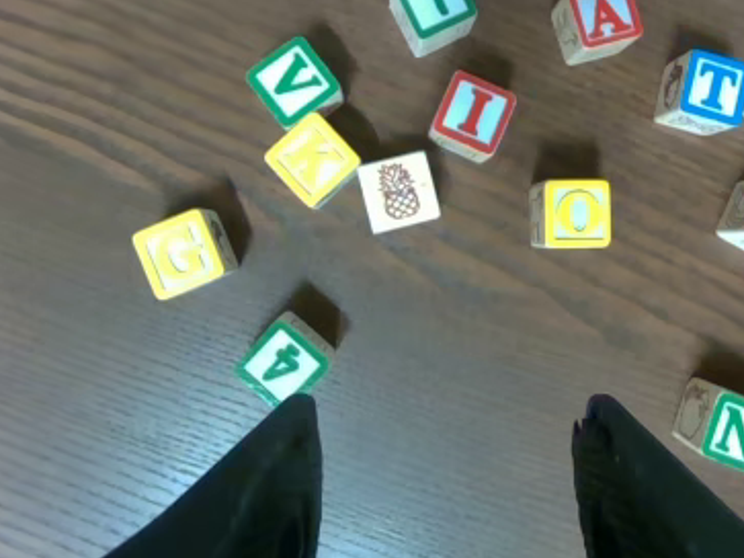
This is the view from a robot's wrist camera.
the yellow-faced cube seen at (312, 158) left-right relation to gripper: left
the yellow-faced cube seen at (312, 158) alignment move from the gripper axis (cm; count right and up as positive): (-5.5, -3.8)
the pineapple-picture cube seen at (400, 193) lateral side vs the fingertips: left
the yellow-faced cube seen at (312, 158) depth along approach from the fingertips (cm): 19.1
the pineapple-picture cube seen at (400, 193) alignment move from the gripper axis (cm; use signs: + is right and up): (-1.8, -5.2)
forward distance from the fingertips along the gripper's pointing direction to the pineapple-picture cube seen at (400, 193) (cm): 18.7
